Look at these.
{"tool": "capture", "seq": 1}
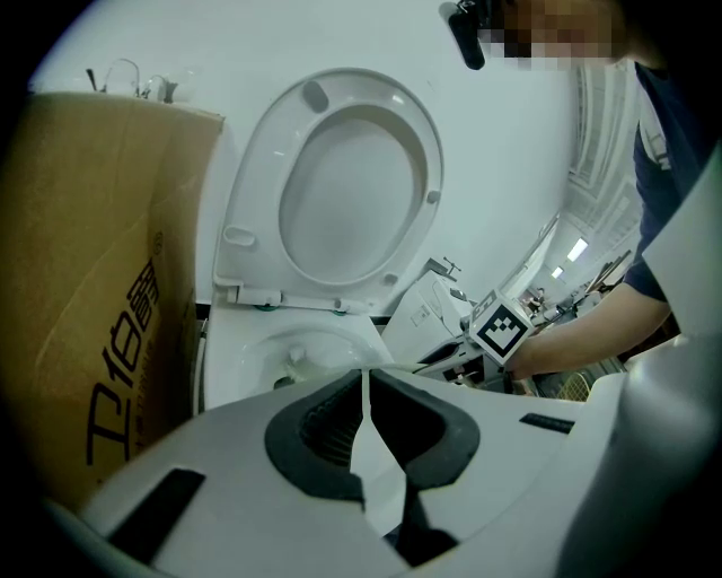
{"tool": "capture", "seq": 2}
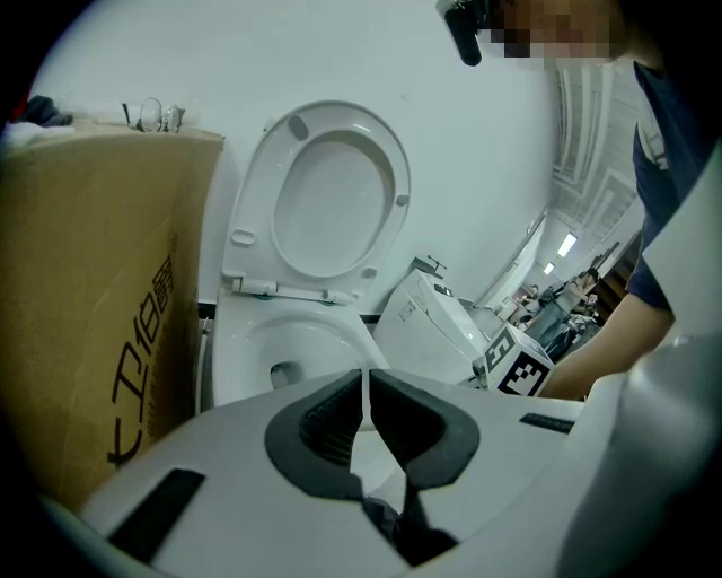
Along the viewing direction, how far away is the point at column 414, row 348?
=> 825 millimetres
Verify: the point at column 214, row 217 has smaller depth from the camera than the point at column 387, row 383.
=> no
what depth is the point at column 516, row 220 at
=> 1423 millimetres
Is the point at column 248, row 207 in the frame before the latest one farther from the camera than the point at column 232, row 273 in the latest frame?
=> no
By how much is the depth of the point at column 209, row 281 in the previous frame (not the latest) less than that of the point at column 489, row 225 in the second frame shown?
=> 723 millimetres
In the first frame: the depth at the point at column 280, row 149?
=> 155 millimetres
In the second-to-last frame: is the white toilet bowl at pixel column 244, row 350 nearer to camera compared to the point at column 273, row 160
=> no
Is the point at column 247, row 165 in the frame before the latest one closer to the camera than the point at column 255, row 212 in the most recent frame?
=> yes
